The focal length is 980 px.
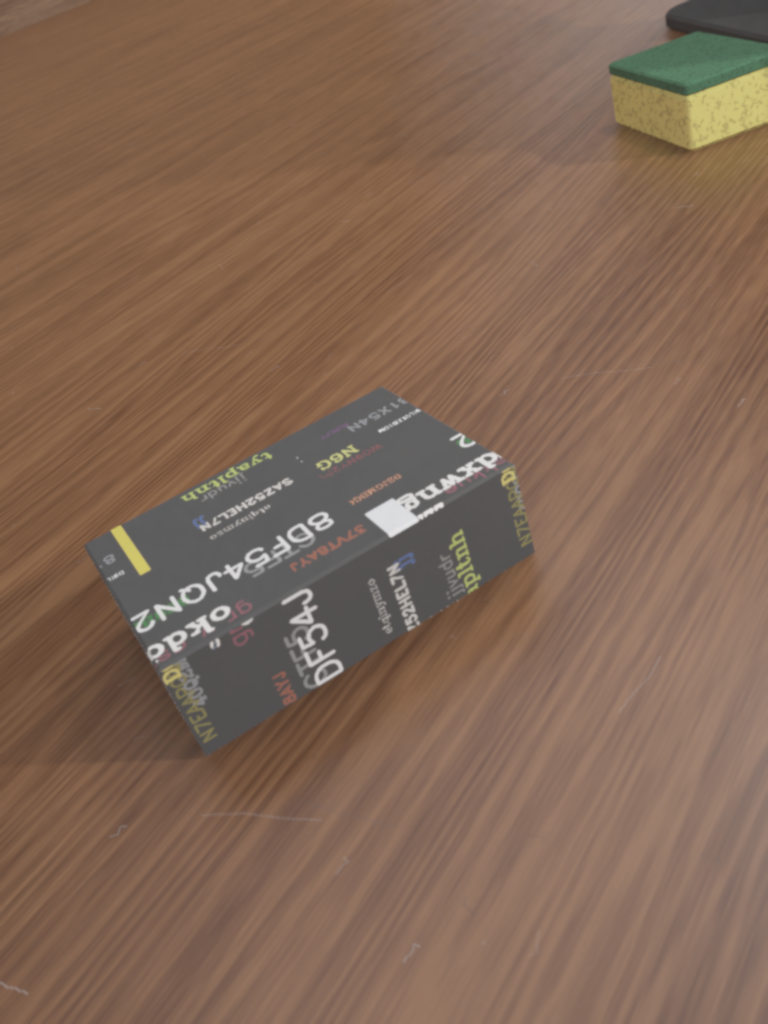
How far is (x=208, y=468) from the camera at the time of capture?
36.4cm

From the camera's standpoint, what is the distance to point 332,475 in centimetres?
27.5

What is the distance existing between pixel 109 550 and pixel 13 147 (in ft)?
3.12

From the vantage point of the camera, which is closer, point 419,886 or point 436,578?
point 419,886

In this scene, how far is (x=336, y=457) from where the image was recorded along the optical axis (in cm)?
28.2

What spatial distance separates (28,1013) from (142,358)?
326mm

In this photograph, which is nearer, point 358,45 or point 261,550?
point 261,550

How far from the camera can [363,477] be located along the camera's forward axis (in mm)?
269

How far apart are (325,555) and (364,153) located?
0.48m

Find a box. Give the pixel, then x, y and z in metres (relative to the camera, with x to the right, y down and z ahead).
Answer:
(310, 558), at (-0.018, 0.012, 0.245)

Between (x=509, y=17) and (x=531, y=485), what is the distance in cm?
74.8

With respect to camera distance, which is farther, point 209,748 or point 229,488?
point 229,488

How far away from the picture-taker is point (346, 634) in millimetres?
250

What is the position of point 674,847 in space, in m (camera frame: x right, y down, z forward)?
(0.056, 0.065, 0.190)

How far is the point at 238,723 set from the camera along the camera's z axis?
0.24 m

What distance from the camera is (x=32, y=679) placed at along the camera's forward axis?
28.9 cm

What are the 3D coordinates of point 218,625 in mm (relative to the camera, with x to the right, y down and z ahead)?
(-39, 27, 234)

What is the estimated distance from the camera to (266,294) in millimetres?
494
